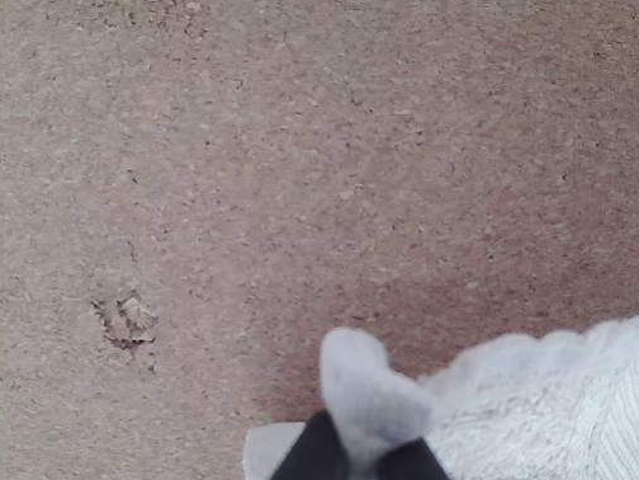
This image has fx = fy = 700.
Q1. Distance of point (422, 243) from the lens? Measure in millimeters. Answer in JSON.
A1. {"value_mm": 147}

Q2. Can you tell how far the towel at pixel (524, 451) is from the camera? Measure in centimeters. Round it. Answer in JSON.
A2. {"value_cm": 11}

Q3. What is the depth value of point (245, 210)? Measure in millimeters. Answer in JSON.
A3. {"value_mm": 145}

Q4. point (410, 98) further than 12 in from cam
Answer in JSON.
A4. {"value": false}

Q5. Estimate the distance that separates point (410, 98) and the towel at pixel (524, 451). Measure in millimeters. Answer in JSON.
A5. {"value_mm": 74}

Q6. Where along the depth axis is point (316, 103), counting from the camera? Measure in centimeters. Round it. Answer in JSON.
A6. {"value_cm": 14}

